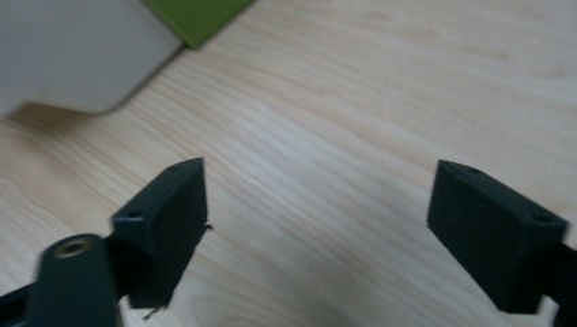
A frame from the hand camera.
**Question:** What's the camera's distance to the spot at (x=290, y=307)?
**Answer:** 12 cm.

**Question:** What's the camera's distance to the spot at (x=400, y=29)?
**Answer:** 21 cm.

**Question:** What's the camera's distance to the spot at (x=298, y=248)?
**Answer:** 13 cm.

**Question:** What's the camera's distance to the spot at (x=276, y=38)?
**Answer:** 21 cm.

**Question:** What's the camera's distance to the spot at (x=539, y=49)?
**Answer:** 20 cm.

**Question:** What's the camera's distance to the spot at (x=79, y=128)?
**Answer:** 17 cm.

